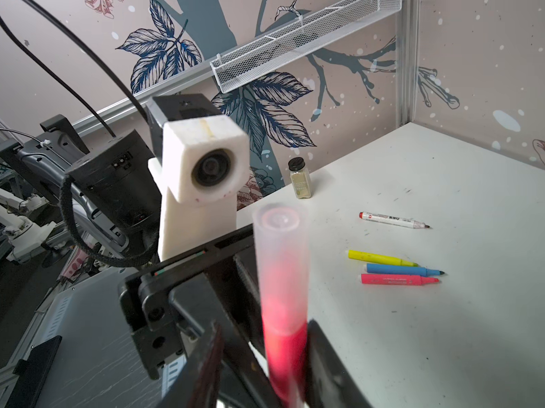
Tell me the distance between the yellow pen near (382, 259) and the white-bodied pen near (393, 219). I need it in m.
approx 0.100 meters

Check whether the white-bodied pen near (393, 219) lies at a greater depth than the blue pen near (403, 270).
Yes.

Of the two, point (117, 162) and the yellow pen near (382, 259), which one is farther back?
Probably the yellow pen near (382, 259).

I need the depth offset of point (273, 201) relative to point (290, 348), please. I need it in m.
I'd say 0.613 meters.

Has point (376, 344) got more than 0.16 meters of space between it and the camera?
Yes.

